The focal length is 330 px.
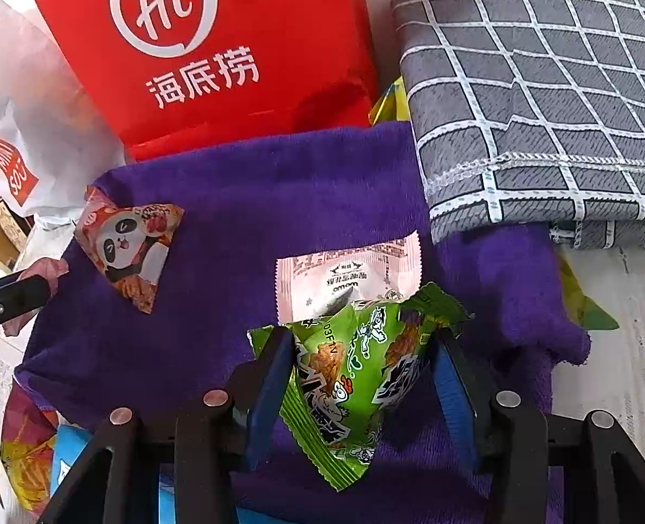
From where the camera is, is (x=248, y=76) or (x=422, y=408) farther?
(x=248, y=76)

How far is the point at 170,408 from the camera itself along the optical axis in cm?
16.1

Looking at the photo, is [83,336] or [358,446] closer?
[358,446]

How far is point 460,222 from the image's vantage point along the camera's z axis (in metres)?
0.135

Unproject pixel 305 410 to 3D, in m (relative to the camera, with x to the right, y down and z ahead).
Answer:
(-0.007, 0.052, 0.109)

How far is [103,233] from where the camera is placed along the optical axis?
0.190 m

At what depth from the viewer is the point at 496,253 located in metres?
0.134

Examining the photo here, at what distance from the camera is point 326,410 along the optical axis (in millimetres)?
100

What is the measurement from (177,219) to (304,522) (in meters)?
0.211

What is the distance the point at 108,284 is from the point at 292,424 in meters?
0.203

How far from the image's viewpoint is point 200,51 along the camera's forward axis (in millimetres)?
173

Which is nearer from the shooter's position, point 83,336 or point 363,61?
point 363,61

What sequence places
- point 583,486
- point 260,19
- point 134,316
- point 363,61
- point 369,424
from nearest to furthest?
1. point 583,486
2. point 369,424
3. point 260,19
4. point 363,61
5. point 134,316

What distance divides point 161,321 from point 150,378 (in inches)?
1.52

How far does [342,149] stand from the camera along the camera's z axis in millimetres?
203

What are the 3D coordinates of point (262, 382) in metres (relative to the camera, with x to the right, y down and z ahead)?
(-0.017, 0.033, 0.086)

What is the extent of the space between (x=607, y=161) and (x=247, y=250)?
0.713ft

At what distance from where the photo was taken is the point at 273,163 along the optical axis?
0.222 metres

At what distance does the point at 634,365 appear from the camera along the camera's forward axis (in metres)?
0.106

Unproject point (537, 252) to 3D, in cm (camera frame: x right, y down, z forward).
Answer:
(9.3, -0.4, 12.3)

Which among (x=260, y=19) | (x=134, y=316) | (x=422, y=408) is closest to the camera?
(x=422, y=408)

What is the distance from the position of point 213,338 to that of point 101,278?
13.9cm

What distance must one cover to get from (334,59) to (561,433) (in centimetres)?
21.0
